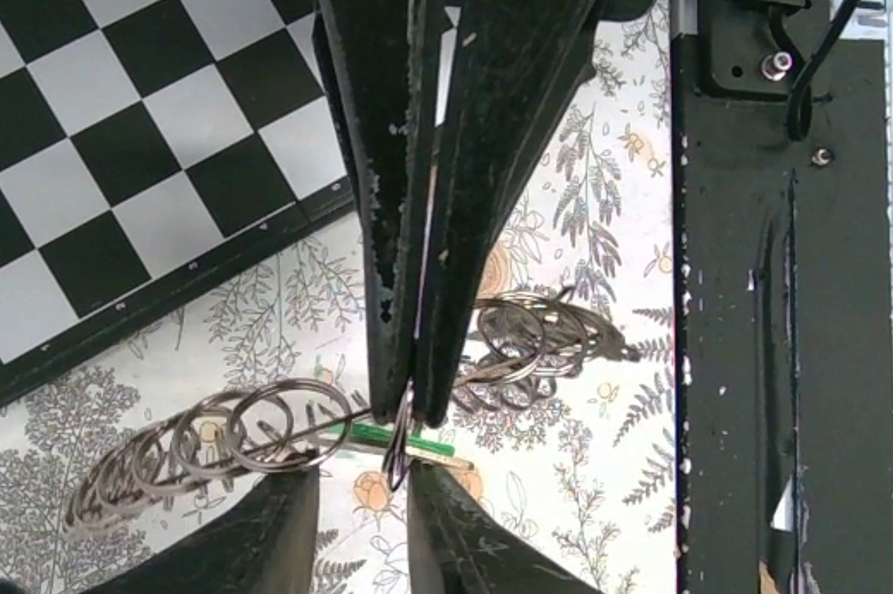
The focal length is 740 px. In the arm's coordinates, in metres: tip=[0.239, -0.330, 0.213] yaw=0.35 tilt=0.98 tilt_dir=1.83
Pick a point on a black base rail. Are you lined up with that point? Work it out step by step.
Black base rail: pixel (770, 311)
Spot straight below the gripper: (305, 468)
Error right in the picture: about 0.240 m
Error up in the picture: about 0.081 m
Picture right, in the arm's axes = (cos(yaw), sin(yaw)) = (cos(0.35), sin(0.35)) = (0.939, 0.343)
Picture up, in the arm's axes = (-sin(yaw), cos(yaw)) = (-0.343, 0.939)
Move = error right * picture right + error up * picture up = 0.240 * (0.939, 0.343) + 0.081 * (-0.343, 0.939) = (0.198, 0.158) m
Goal = tip + move = (0.239, -0.330) + (0.198, 0.158) = (0.437, -0.172) m
Distance to move = sqrt(0.198^2 + 0.158^2) = 0.253 m
Lined up (within 0.02 m)? 0.253 >= 0.02, so no
